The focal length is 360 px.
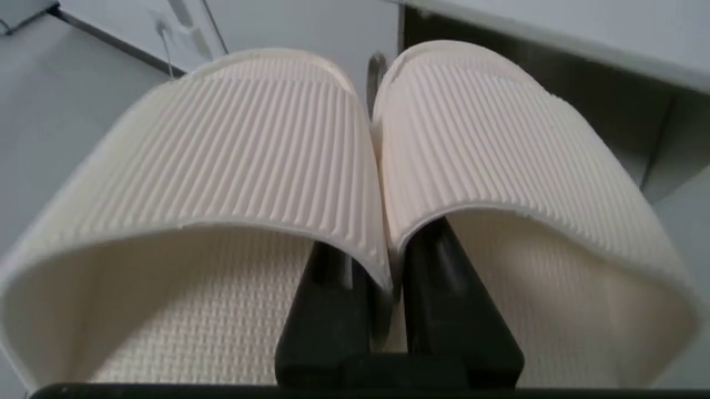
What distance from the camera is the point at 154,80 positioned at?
1.11 metres

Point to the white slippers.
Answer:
(366, 166)

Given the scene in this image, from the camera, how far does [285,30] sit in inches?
25.70
